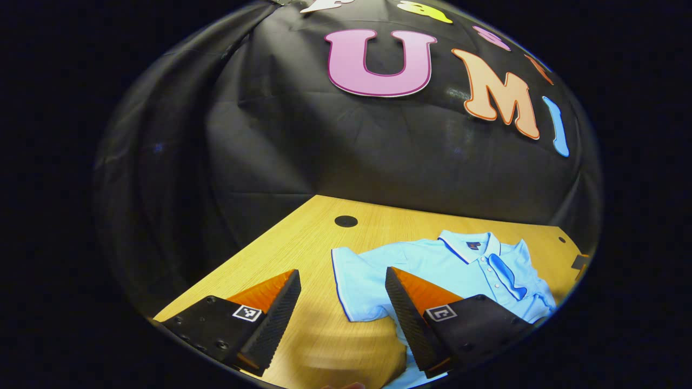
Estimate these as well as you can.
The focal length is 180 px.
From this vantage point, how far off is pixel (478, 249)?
11.0 in

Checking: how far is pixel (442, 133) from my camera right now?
14.5 in

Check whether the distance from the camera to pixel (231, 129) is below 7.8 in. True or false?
false

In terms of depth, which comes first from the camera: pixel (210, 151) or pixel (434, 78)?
pixel (434, 78)

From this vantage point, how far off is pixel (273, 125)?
17.0 in

